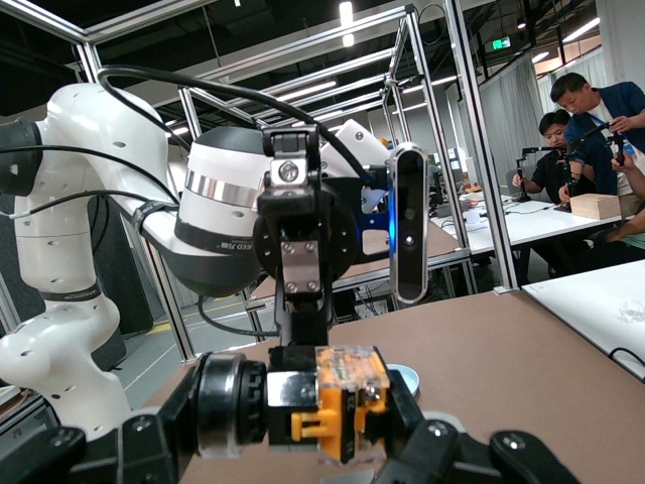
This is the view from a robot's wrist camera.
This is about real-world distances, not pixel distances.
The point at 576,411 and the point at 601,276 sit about 672 mm from each other.
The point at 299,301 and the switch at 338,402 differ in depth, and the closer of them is the switch at 338,402.
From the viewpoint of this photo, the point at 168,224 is 398 mm away.
